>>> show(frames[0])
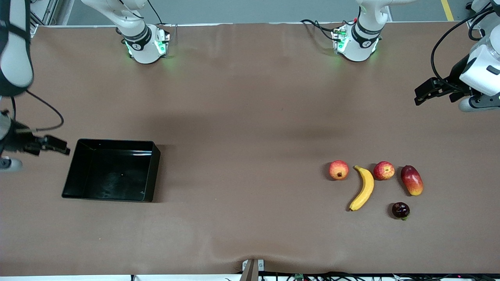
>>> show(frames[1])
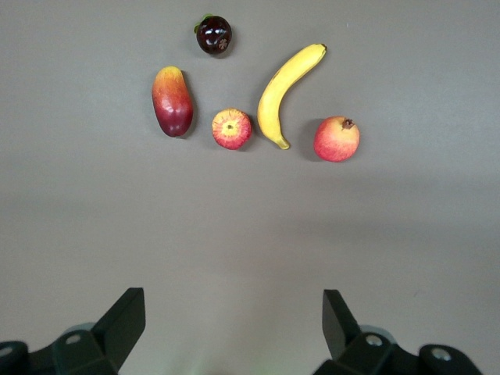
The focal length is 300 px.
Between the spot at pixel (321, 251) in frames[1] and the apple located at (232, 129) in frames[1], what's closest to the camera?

The apple located at (232, 129) in frames[1]

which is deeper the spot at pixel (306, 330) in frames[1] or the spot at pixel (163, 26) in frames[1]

The spot at pixel (306, 330) in frames[1]

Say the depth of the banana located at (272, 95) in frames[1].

524 mm

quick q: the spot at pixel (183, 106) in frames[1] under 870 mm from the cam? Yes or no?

Yes

